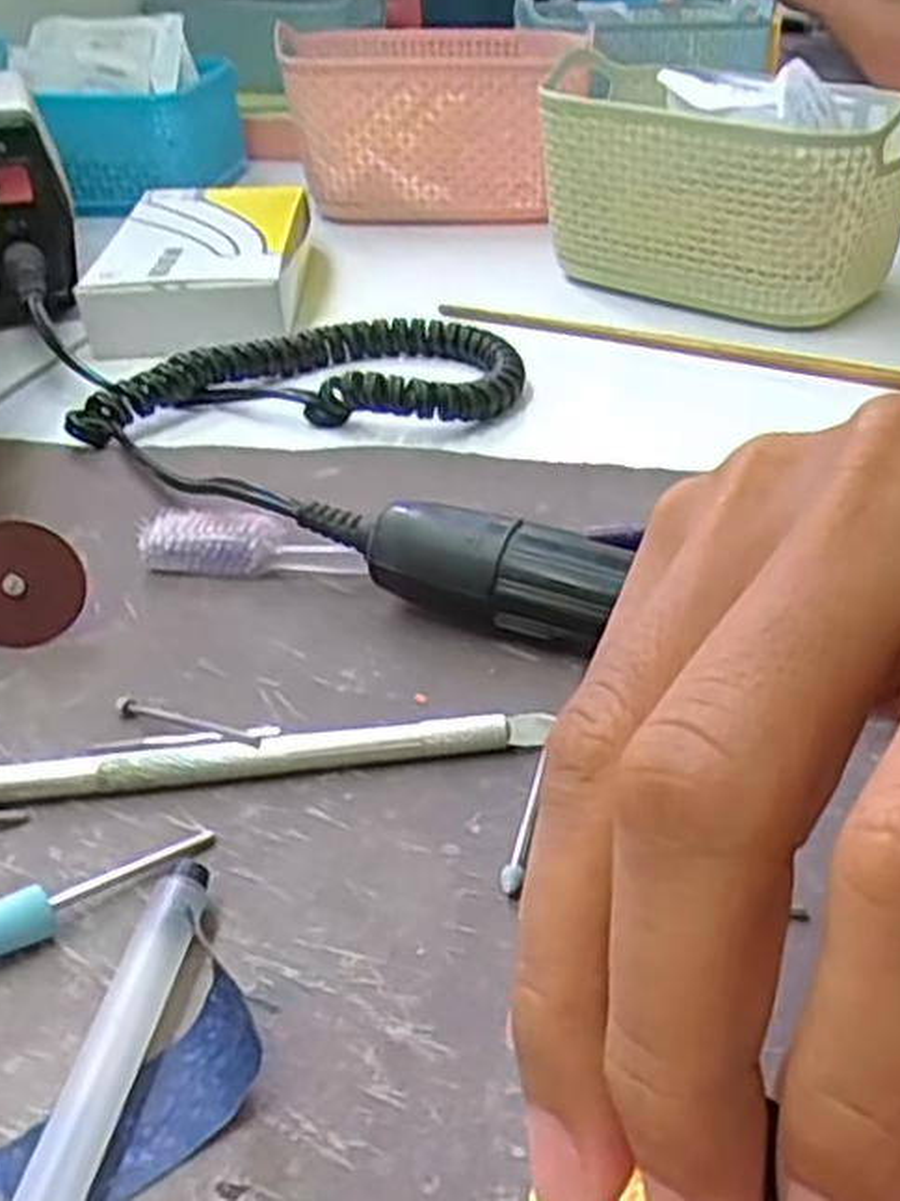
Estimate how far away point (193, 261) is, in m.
0.478
